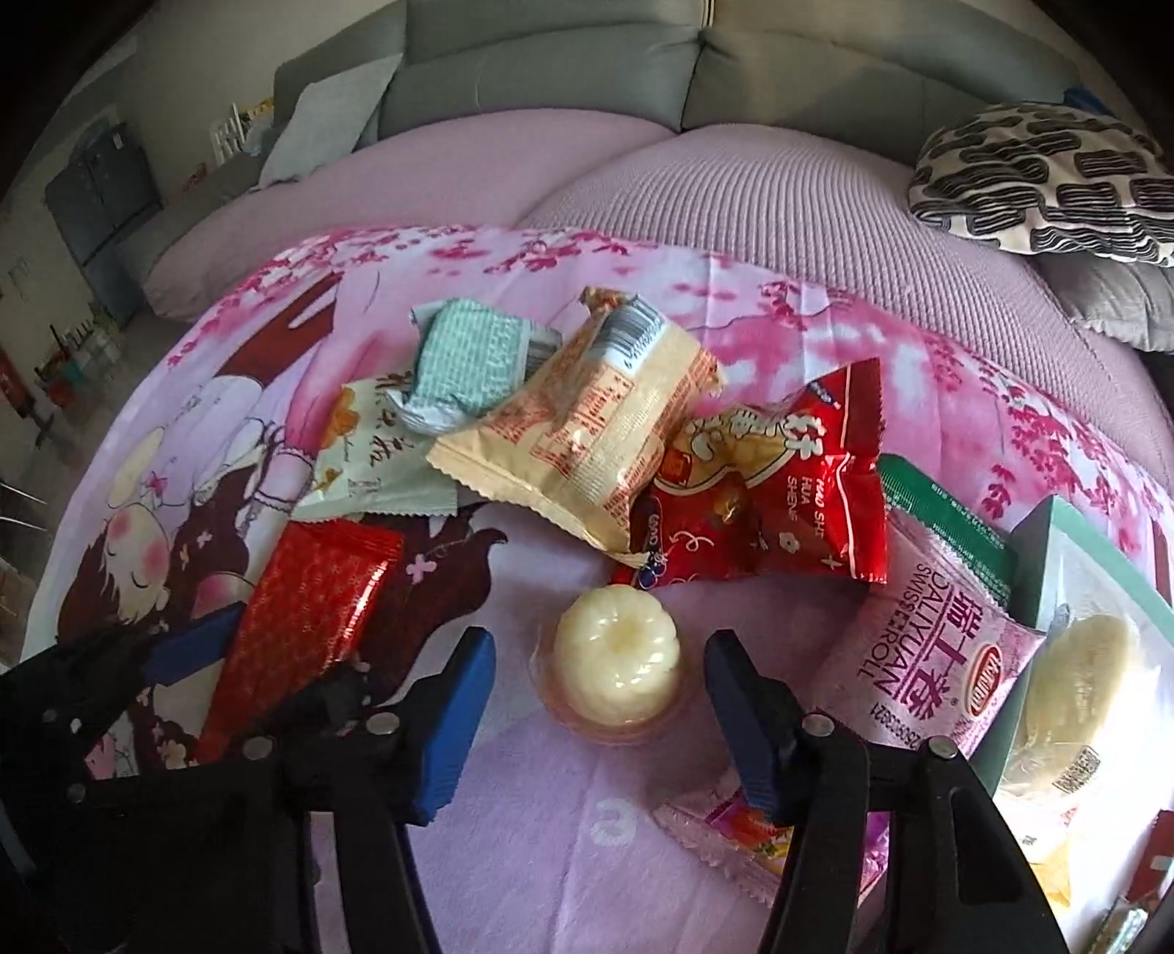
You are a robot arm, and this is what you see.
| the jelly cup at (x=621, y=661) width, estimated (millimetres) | 33 |
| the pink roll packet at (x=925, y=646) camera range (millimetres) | 81 |
